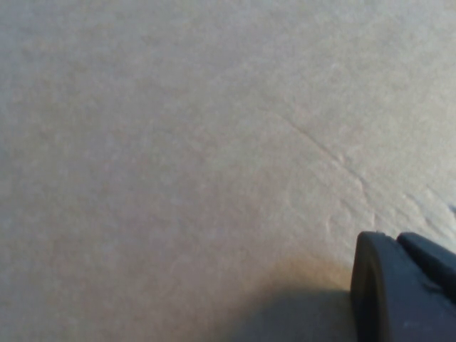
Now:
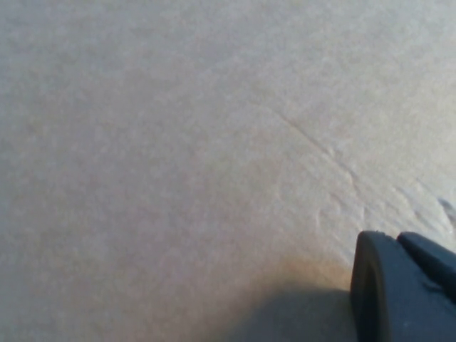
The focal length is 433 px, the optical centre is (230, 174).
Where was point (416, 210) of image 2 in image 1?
[426, 217]
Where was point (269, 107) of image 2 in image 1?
[278, 114]
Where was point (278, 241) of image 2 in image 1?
[289, 248]
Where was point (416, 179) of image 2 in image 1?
[426, 185]
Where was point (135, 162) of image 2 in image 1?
[145, 169]
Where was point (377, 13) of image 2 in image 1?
[385, 20]
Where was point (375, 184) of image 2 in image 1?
[385, 190]
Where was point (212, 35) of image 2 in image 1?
[221, 42]
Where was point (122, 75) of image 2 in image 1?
[132, 83]
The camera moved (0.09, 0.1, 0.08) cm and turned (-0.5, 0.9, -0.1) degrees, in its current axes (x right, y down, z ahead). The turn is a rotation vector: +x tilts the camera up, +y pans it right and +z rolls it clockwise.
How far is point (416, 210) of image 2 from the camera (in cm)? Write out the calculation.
Same point in image 1: (426, 217)
Lens distortion: small
Without the rotation = (426, 217) rotated by (0.5, -0.9, 0.1) degrees = (418, 213)
Disparity in y = 213 − 210 = 3 px, too small to triangulate
Depth by eye ≈ 14.1 cm
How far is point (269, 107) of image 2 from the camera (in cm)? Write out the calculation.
Same point in image 1: (278, 114)
Lens distortion: small
Without the rotation = (278, 114) rotated by (0.5, -0.9, 0.1) degrees = (271, 110)
Disparity in y = 110 − 107 = 3 px, too small to triangulate
Depth by eye ≈ 15.8 cm
